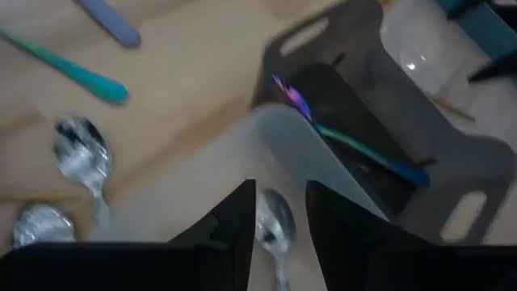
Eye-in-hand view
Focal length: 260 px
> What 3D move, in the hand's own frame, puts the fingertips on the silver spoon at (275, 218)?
Right 0.2 cm, down 7.8 cm, forward 9.4 cm
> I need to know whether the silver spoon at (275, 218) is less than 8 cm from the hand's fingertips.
No
